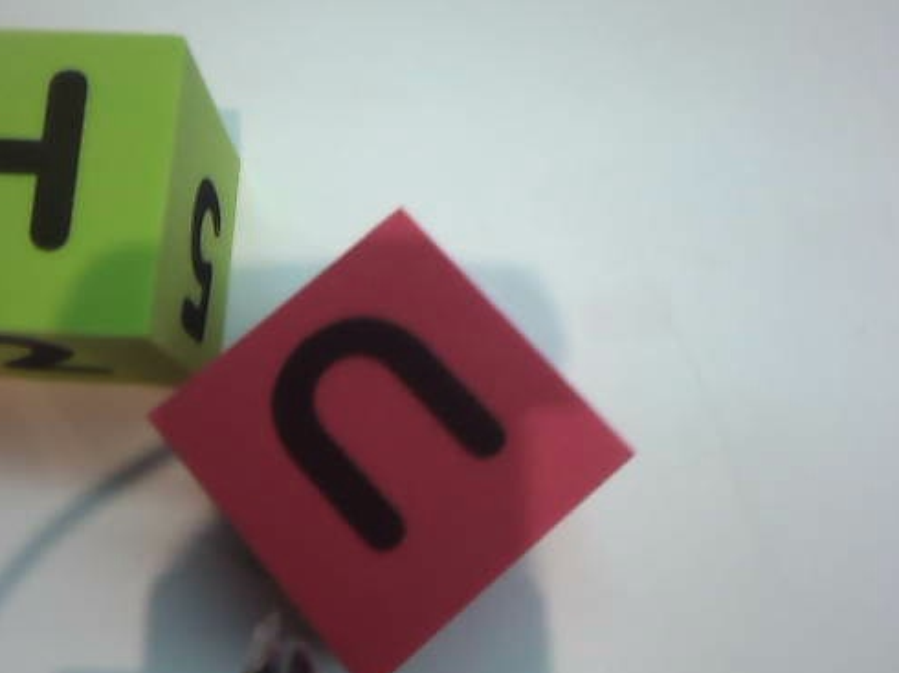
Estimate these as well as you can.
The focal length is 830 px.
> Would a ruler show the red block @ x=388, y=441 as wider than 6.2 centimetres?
No.
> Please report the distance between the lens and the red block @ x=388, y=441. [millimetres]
119 millimetres.
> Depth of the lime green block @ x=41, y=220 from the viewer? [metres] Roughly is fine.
0.12 metres.
